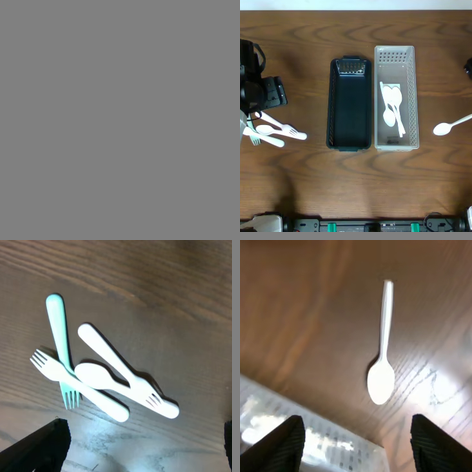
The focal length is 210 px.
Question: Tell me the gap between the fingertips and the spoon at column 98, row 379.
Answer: About 8.2 in from the spoon at column 98, row 379.

